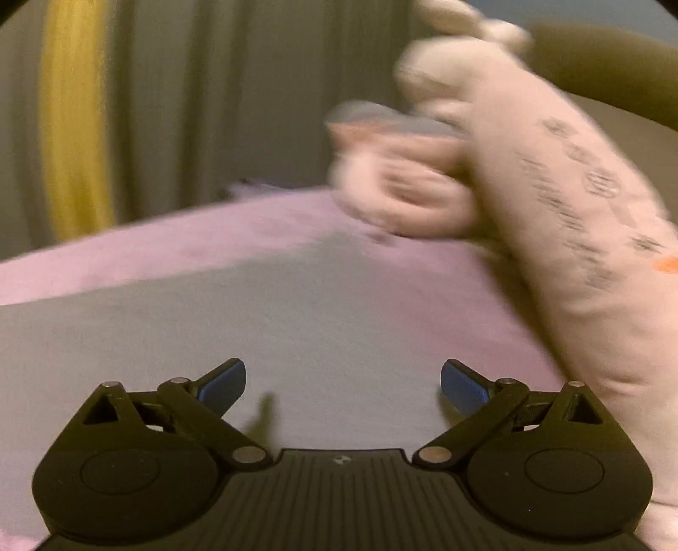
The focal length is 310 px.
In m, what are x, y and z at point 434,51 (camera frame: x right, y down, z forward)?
(0.124, -0.298, 0.304)

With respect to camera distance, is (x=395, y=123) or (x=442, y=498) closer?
(x=442, y=498)

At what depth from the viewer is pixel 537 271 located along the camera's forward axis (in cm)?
22.3

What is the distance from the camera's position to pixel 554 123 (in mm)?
192

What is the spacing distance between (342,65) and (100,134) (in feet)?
3.173

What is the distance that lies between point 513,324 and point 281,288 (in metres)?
0.215

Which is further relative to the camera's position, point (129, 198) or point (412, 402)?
point (129, 198)

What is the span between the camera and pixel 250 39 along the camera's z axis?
86.6cm

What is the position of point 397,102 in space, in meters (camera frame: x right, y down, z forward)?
(0.266, -0.822, 1.212)

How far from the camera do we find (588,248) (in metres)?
0.165

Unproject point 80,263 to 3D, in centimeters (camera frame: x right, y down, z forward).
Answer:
(-32.7, -3.1, 30.5)

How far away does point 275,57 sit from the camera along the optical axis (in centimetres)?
95.0

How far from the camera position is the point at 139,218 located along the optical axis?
1.017 metres

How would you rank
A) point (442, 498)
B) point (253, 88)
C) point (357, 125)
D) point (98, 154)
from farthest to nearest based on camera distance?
point (253, 88), point (98, 154), point (357, 125), point (442, 498)

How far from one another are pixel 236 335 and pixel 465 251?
0.949ft

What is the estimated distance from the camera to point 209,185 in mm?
1105

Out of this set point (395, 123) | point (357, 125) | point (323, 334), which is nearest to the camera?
point (323, 334)

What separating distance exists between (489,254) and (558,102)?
213mm

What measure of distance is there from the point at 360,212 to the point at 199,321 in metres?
0.244

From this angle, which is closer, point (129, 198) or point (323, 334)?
point (323, 334)

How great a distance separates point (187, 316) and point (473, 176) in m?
0.337

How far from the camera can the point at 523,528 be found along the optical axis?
0.032 metres

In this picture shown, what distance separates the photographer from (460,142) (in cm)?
31.0
